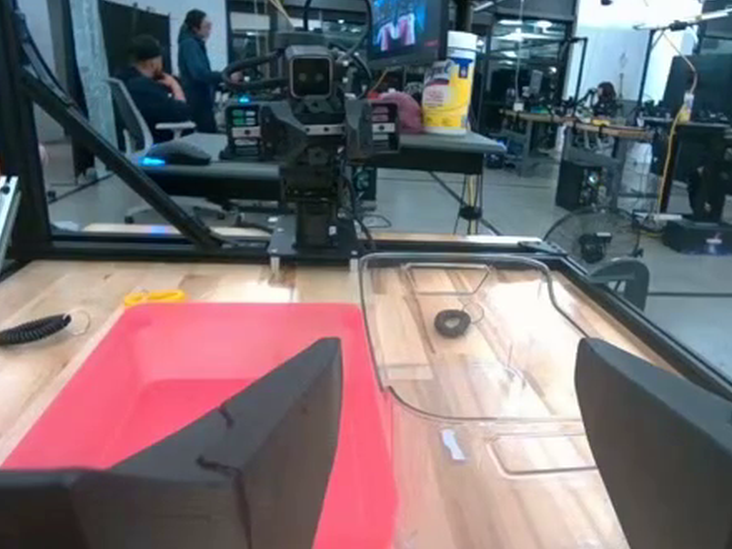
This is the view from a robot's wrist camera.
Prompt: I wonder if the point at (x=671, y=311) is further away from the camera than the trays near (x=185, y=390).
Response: yes

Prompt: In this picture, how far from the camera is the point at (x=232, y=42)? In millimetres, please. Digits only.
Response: 4867

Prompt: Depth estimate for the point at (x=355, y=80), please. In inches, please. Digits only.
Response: 28

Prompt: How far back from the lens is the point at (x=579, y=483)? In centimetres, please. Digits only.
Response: 36

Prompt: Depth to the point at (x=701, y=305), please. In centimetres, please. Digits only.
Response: 292

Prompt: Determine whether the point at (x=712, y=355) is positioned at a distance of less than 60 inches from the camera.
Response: no

